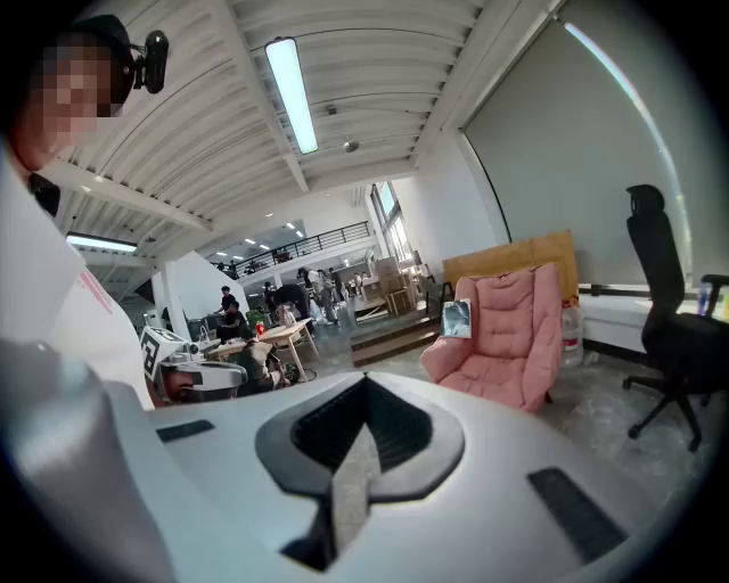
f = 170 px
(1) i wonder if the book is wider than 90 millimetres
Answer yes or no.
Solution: yes
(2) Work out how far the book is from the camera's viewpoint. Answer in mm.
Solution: about 932 millimetres
